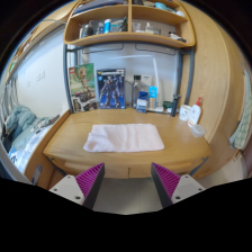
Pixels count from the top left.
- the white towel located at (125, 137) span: 0.352 m.
